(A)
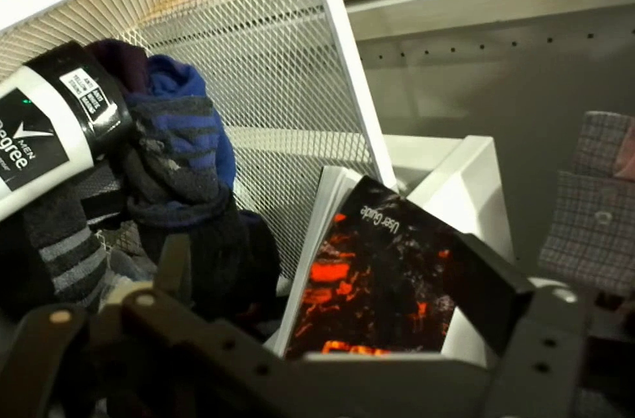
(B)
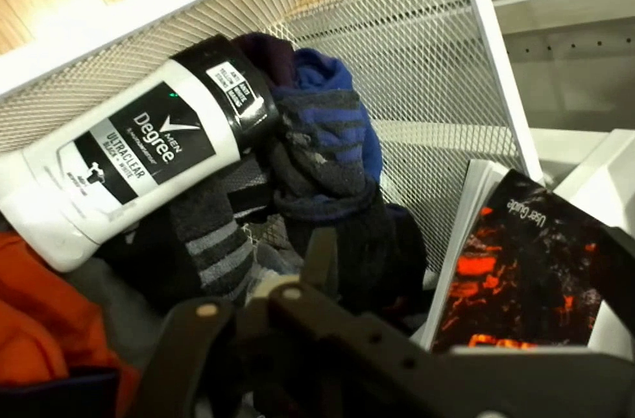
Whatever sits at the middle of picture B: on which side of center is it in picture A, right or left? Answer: Left
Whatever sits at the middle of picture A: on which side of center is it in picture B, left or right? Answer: Right
